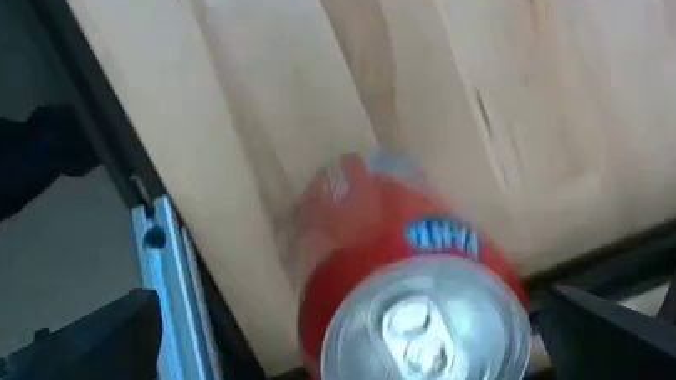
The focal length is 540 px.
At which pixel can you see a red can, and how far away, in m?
[409, 328], 0.136 m

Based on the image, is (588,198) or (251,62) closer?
(251,62)

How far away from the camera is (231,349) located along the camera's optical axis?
0.872 ft

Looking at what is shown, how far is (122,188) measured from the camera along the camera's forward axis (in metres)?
0.246

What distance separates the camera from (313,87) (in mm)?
240

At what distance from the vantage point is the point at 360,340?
0.136 m

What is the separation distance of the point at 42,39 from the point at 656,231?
0.952 ft

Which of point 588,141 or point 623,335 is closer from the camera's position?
point 623,335

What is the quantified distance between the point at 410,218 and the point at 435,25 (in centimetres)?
11.9

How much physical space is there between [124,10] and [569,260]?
0.760ft

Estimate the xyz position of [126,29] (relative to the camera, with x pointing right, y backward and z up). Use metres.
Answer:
(-0.089, -0.230, 0.067)

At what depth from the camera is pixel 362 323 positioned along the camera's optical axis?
135 millimetres

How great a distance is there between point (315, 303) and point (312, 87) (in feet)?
0.396

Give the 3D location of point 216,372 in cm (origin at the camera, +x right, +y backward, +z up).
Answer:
(-5.0, -21.7, -7.5)

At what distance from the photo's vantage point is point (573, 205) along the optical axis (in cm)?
26.0

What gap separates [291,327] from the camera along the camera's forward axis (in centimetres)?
26.7

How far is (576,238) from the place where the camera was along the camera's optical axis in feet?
0.867
